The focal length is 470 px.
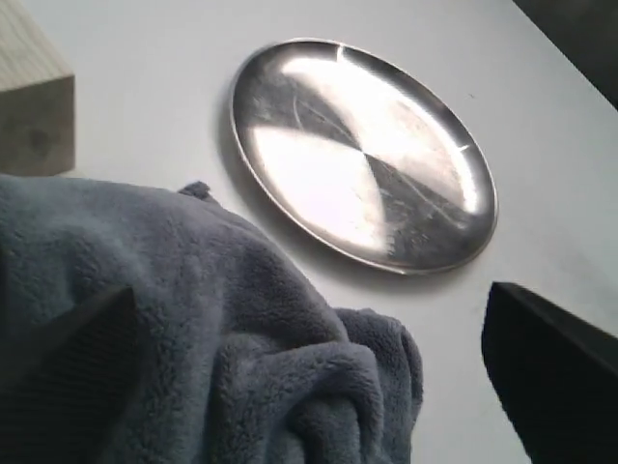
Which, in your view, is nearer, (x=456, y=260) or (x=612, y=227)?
(x=456, y=260)

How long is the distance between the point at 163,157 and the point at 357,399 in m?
0.234

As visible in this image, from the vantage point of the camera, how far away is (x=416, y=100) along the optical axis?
51.0 cm

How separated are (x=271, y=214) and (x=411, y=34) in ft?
1.218

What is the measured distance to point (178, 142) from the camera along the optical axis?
0.364 m

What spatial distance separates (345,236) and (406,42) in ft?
1.079

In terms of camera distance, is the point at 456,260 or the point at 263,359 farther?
the point at 456,260

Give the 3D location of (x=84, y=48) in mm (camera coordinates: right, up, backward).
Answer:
(-176, 128, -380)

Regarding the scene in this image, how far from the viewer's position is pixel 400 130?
18.82 inches

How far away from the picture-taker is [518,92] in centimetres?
62.7

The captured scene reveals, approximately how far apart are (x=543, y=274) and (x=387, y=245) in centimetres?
16.4

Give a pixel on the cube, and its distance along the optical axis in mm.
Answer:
(30, 106), 248 mm

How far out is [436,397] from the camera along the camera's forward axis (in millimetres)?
324

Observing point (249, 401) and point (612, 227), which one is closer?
point (249, 401)

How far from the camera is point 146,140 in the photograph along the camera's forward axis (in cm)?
35.4

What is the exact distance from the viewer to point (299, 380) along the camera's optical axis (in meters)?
0.187

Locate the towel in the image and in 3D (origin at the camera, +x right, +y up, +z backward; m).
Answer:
(212, 329), at (-0.038, -0.048, -0.192)

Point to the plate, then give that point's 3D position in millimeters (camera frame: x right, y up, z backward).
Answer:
(361, 150), at (50, 56, -439)

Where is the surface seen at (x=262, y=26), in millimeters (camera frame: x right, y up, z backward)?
(-46, 188, -490)

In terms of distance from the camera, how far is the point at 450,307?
0.374 meters
